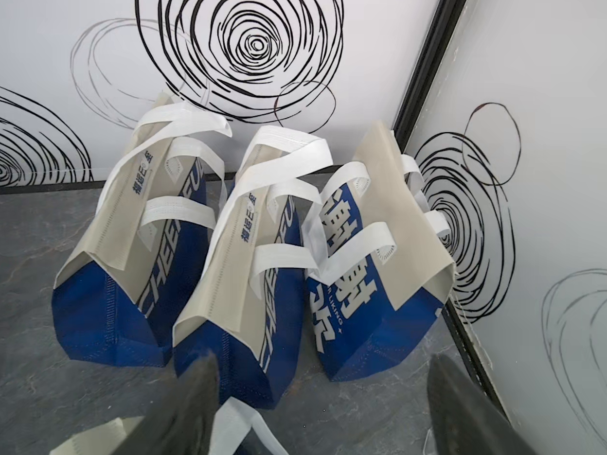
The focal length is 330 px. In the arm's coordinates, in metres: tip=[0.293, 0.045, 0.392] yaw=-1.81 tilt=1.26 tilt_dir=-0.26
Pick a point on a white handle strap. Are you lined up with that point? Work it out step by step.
White handle strap: at (237, 418)
Spot straight below the gripper: below the image
Offset right in the image ≈ -0.046 m
Offset up in the image ≈ 0.025 m
Image right, in the arm's axes = (cos(yaw), sin(yaw)) = (cos(-1.81), sin(-1.81)) = (-0.237, -0.972)
Image up, in the arm's axes = (-sin(yaw), cos(yaw)) = (0.972, -0.237)
Move = offset right * image right + offset up * image up = -0.046 * (-0.237, -0.972) + 0.025 * (0.972, -0.237) = (0.035, 0.039) m
Goal = tip + move = (0.293, 0.045) + (0.035, 0.039) = (0.328, 0.084) m
Length of the move = sqrt(0.035^2 + 0.039^2) = 0.052 m
Lined up (within 0.02 m)? 0.052 >= 0.02, so no
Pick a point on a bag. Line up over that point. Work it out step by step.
Bag: at (133, 268)
Spot straight below the gripper: below the image
Offset right in the image ≈ -0.153 m
Offset up in the image ≈ 0.121 m
Image right, in the arm's axes = (cos(yaw), sin(yaw)) = (cos(-1.81), sin(-1.81)) = (-0.237, -0.972)
Image up, in the arm's axes = (-sin(yaw), cos(yaw)) = (0.972, -0.237)
Move = offset right * image right + offset up * image up = -0.153 * (-0.237, -0.972) + 0.121 * (0.972, -0.237) = (0.154, 0.120) m
Goal = tip + move = (0.293, 0.045) + (0.154, 0.120) = (0.447, 0.165) m
Length of the move = sqrt(0.154^2 + 0.120^2) = 0.195 m
Already lined up (within 0.02 m)? 0.195 >= 0.02, so no
